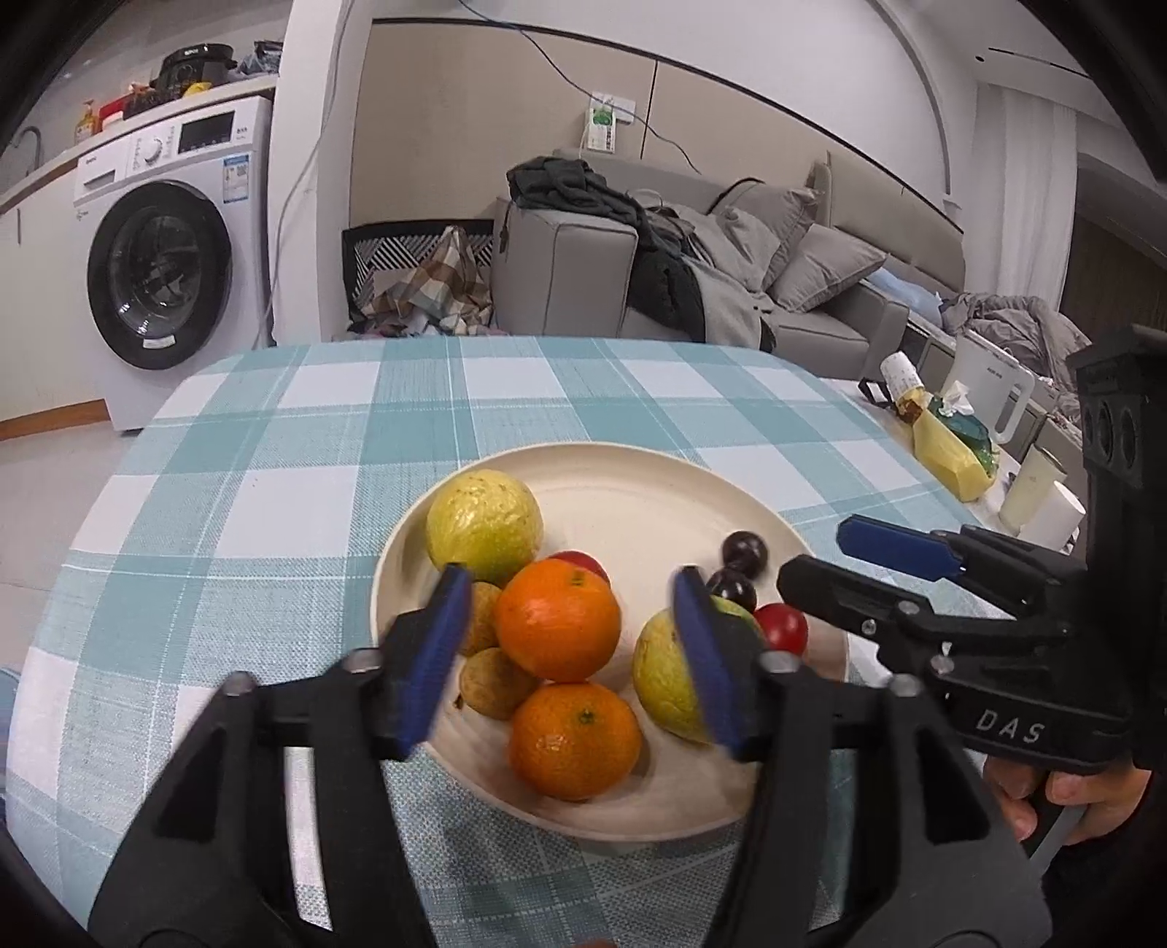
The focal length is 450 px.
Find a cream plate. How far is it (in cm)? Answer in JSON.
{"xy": [650, 515], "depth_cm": 23.6}
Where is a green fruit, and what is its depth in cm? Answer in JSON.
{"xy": [483, 521], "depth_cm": 16.0}
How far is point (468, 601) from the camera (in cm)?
10.9
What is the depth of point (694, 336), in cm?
99.6
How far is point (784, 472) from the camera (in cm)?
30.5
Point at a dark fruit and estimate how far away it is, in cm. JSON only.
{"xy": [743, 551], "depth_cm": 20.3}
